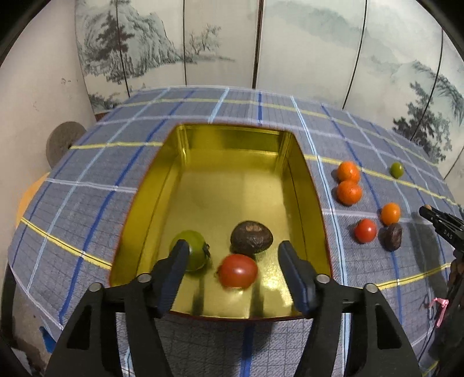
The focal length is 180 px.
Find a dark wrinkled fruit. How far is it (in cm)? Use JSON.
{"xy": [251, 237], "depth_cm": 15.8}
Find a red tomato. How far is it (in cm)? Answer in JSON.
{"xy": [238, 270], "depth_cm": 13.8}
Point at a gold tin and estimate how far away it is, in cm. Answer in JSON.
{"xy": [307, 186], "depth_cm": 18.5}
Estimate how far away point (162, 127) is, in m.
0.33
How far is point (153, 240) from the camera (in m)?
0.18
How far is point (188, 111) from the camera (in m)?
0.38
